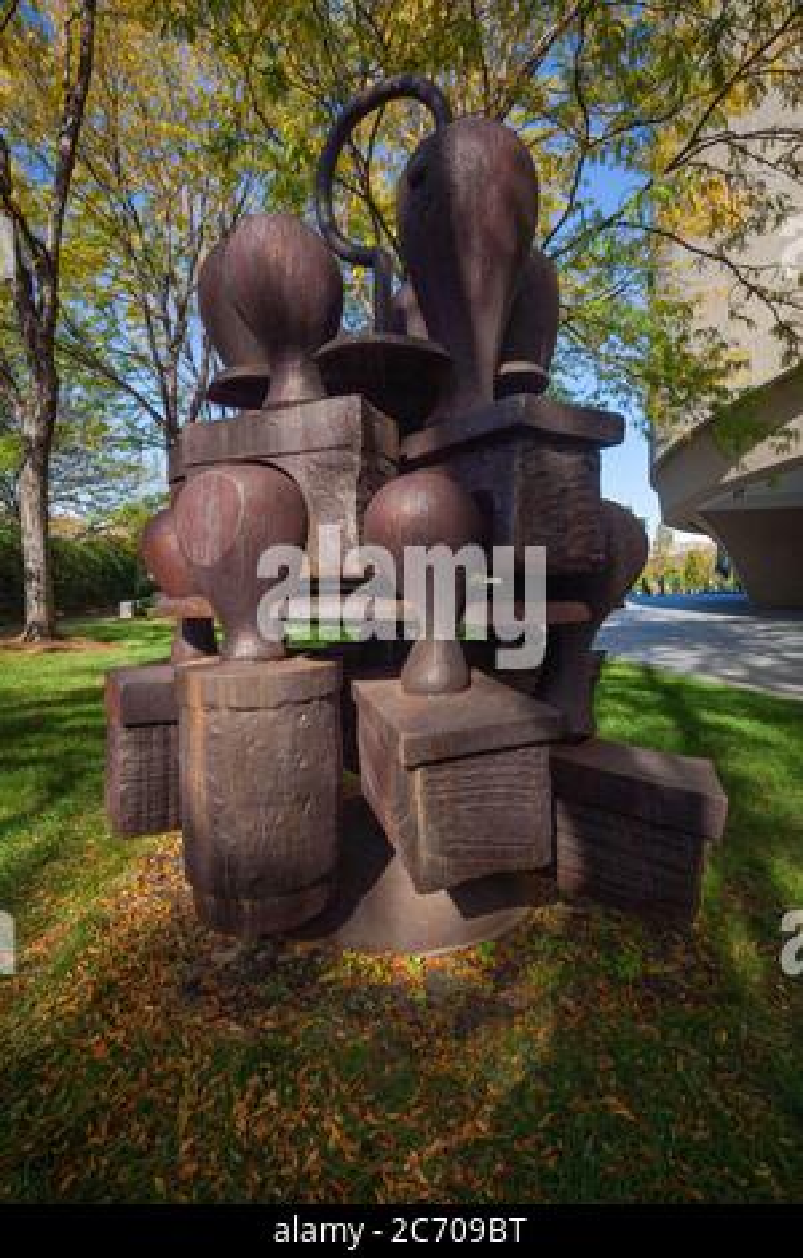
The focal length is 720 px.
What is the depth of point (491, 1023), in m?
1.896
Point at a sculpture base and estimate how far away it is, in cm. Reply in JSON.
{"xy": [410, 911], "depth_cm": 224.0}
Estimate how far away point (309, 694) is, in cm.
182.5
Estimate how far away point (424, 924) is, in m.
2.205
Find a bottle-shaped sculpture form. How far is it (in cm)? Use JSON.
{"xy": [467, 244], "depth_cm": 205.4}
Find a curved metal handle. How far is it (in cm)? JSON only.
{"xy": [327, 177], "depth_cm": 242.0}
